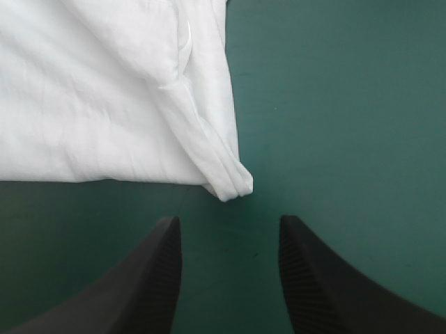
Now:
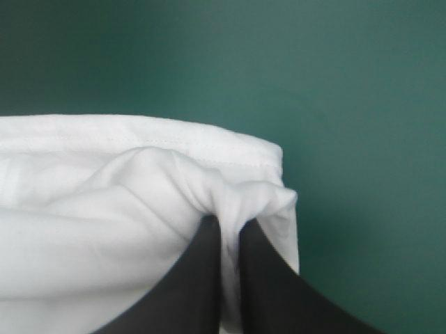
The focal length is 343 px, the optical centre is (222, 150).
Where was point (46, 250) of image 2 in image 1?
out of view
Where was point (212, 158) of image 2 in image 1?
out of view
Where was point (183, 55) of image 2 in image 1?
out of view
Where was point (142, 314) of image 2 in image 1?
on the gripper
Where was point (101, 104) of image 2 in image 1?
out of view
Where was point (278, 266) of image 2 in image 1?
on the gripper
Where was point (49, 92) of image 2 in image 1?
out of view
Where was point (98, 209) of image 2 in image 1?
out of view
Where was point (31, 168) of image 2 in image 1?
out of view
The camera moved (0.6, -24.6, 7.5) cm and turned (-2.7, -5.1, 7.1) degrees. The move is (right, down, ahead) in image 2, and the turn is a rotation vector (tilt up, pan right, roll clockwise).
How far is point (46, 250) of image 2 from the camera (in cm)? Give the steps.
In image 1: out of view, so can't triangulate
Estimated depth ≈ 14.9 cm
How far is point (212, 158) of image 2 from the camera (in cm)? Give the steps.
In image 1: out of view, so can't triangulate
Estimated depth ≈ 15.5 cm
